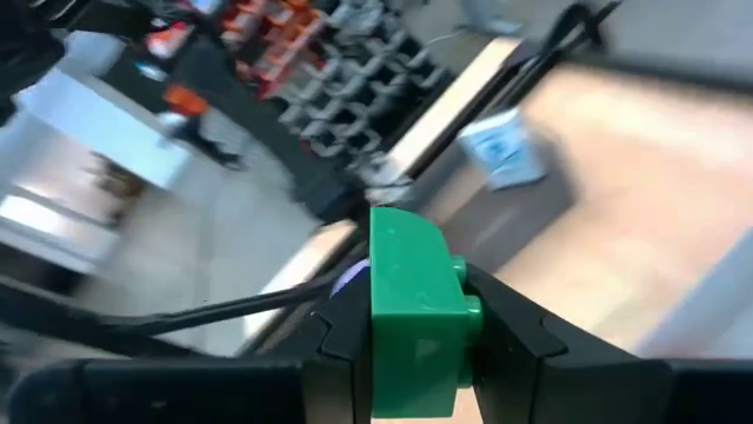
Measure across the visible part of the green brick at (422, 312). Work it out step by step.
True size ~ 2.3 cm
Edge pixels: (371, 312), (480, 312)
Size in pixels = 480 - 371 = 109 px
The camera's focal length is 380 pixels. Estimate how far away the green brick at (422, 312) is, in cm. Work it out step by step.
Distance from the camera = focal length * true size / size in pixels = 380 * 2.3 / 109 = 8.0 cm
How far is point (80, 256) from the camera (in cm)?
501.2
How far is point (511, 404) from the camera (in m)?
0.067
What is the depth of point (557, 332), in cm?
6.5
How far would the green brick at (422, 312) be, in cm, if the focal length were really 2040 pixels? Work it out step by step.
Distance from the camera = focal length * true size / size in pixels = 2040 * 2.3 / 109 = 43.0 cm
